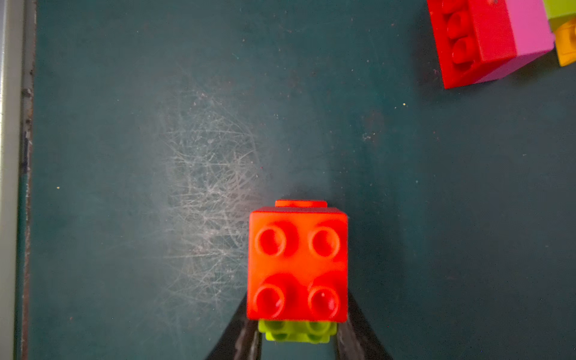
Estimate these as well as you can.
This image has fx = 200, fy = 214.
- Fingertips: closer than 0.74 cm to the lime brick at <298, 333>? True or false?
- False.
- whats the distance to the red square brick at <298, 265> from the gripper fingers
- 3.3 cm.
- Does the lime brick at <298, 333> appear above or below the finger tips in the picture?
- Below.
